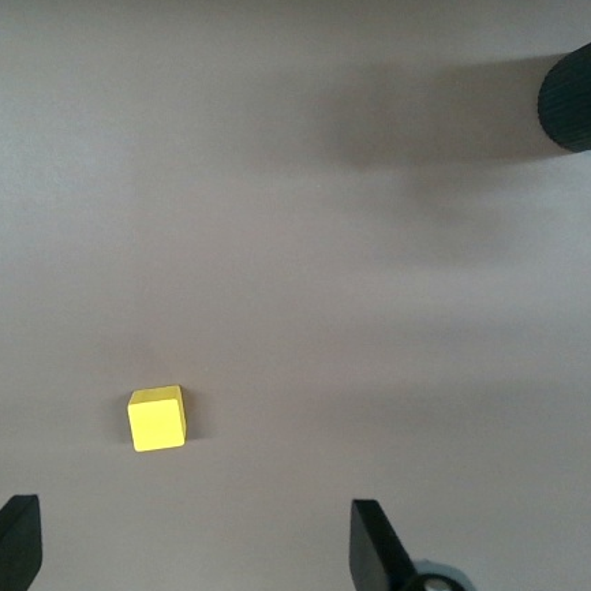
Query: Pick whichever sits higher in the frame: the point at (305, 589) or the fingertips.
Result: the fingertips
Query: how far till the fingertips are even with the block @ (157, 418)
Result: roughly 34.6 centimetres
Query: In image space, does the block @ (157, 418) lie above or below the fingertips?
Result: above
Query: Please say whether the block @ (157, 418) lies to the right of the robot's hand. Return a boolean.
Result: false
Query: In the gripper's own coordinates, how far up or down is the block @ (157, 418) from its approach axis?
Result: down: 7.6 centimetres
